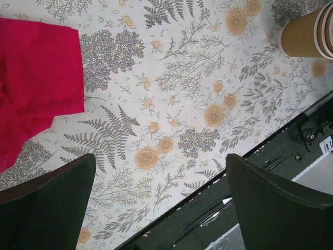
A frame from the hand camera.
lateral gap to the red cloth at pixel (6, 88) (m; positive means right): -0.212
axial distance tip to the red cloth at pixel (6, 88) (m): 0.149
